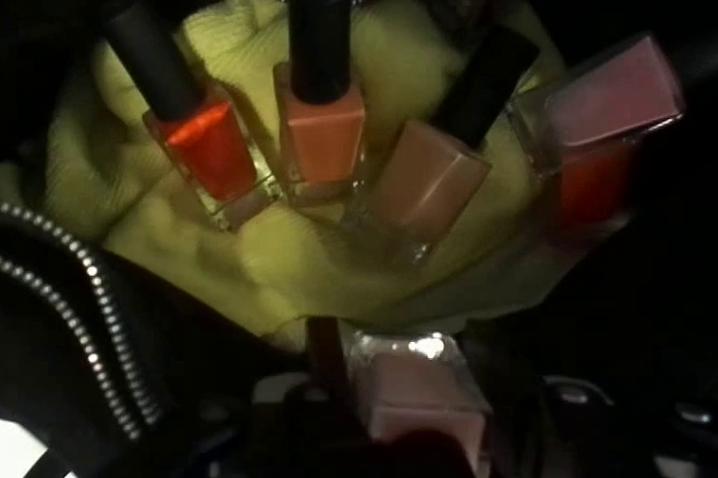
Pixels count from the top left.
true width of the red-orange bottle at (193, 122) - 2.6 centimeters.
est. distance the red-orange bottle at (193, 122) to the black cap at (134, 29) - 3.1 centimeters.
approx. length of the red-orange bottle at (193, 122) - 8.0 centimeters.
